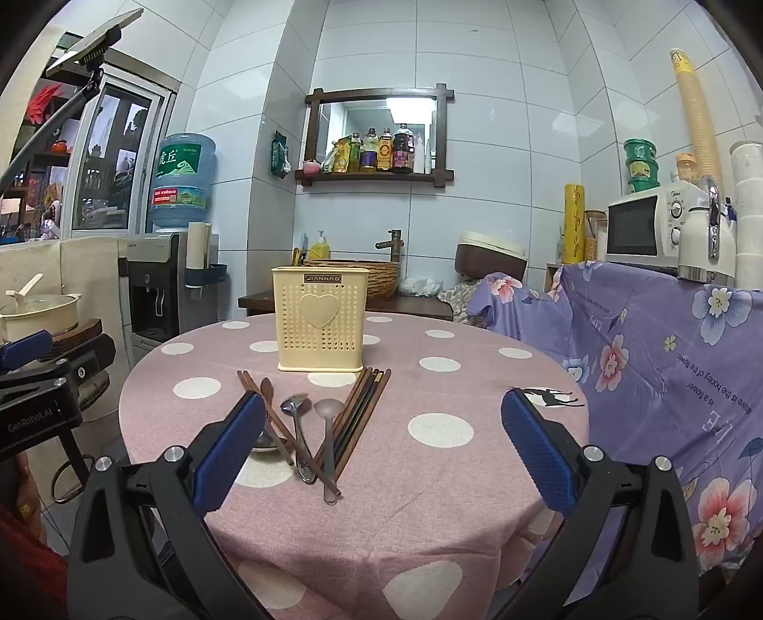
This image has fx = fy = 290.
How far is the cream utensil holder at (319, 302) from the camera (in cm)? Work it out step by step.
Actual size ~ 12.9 cm
Edges: (276, 318), (363, 320)
Size in the image = sqrt((363 - 276)**2 + (320 - 318)**2) = 87 px
Distance = focal length * actual size / size in the image = 290 * 12.9 / 87 = 43.0 cm
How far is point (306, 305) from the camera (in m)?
0.411
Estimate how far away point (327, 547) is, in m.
0.139
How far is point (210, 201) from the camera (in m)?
1.057
